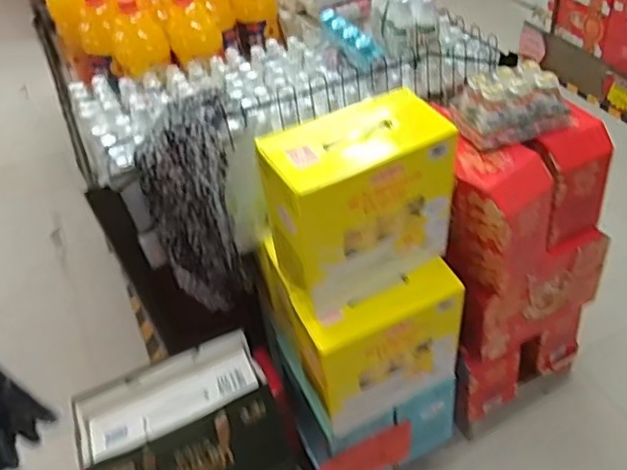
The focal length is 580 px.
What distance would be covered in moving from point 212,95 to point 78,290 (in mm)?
896

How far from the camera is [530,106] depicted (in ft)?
3.223

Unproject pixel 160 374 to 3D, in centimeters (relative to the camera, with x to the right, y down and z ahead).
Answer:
(-26.5, 24.9, 112.2)

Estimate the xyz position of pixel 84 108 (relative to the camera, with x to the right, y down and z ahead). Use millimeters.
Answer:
(-475, -273, 1341)

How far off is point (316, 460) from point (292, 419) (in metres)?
0.106

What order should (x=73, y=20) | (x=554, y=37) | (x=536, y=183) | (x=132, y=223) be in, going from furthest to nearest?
1. (x=554, y=37)
2. (x=73, y=20)
3. (x=132, y=223)
4. (x=536, y=183)

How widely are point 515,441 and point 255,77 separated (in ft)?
3.712

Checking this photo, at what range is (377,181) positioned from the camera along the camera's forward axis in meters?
0.840

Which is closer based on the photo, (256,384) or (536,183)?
(536,183)

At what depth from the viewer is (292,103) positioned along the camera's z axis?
1.240 meters

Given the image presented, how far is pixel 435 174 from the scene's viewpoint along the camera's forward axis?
879mm

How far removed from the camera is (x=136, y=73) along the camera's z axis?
146.7 cm

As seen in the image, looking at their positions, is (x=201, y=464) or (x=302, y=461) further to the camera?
(x=302, y=461)

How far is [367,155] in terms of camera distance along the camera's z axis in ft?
2.664

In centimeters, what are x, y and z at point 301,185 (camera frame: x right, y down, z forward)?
(-1.3, -6.6, 78.8)

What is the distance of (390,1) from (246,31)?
0.477m

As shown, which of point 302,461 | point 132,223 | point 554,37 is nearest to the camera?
point 132,223

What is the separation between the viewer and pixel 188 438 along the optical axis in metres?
1.044

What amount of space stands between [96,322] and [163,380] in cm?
83.8

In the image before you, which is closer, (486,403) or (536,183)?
(536,183)

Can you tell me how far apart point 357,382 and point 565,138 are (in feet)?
1.910

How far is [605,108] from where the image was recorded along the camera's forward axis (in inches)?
94.32

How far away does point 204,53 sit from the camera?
59.07 inches
